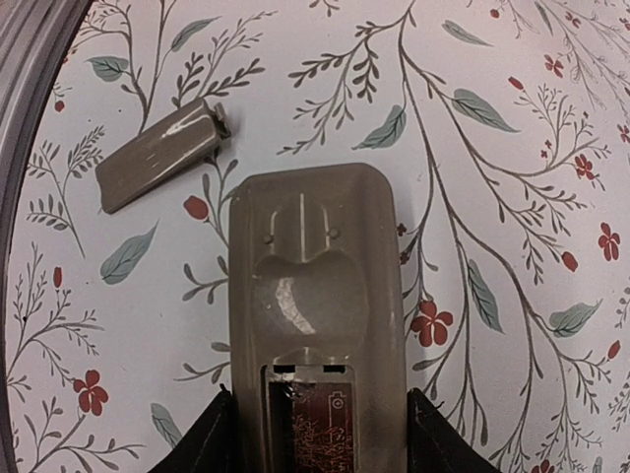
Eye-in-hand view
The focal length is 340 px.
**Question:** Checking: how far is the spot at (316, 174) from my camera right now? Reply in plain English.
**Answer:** 9.2 centimeters, roughly.

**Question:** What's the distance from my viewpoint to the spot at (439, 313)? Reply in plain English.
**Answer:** Roughly 10.7 centimeters from the viewpoint.

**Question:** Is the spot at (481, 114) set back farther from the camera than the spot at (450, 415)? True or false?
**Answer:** True

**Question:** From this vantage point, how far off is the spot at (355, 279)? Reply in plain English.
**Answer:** About 8.5 centimeters.

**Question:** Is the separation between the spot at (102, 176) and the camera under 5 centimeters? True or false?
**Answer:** False

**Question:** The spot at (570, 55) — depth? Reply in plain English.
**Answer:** I'd estimate 13.2 centimeters.

